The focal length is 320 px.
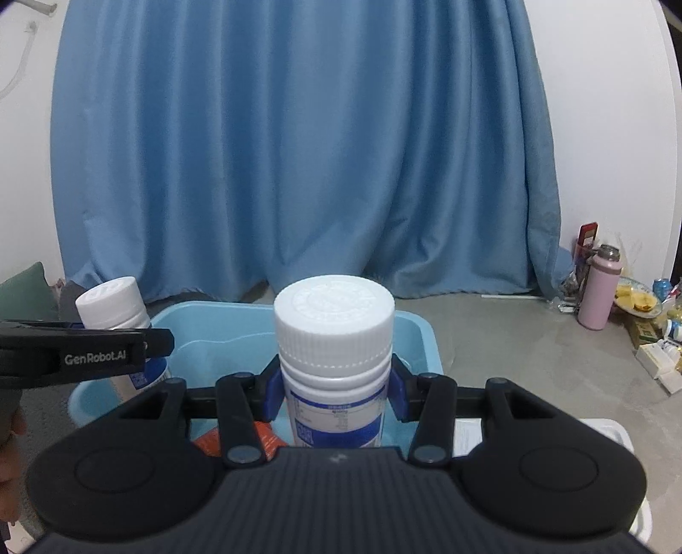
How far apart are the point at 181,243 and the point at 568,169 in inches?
43.85

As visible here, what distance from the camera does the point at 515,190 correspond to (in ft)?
2.112

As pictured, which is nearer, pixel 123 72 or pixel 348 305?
pixel 348 305

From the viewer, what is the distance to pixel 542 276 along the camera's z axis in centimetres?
67.2

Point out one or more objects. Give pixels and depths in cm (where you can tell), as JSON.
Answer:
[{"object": "white tray", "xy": [614, 431]}, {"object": "pink flask", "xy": [599, 290], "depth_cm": 52.6}]

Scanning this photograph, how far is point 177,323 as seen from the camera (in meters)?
0.362

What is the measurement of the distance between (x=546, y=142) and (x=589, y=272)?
0.317 meters

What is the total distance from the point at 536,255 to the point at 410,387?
0.746 m

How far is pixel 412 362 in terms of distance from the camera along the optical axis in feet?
1.041

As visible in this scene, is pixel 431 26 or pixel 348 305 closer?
pixel 348 305

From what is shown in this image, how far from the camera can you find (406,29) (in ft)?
1.687

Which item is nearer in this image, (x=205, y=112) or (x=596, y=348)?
(x=596, y=348)

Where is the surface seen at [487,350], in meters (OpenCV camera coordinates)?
(0.281, 0.122, 0.545)

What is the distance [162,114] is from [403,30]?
671 mm

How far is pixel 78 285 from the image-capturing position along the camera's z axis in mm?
627

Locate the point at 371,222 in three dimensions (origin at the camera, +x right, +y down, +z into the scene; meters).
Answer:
(0.069, -0.138, 0.678)

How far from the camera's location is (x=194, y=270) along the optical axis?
34.83 inches

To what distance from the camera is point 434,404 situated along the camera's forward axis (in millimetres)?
77
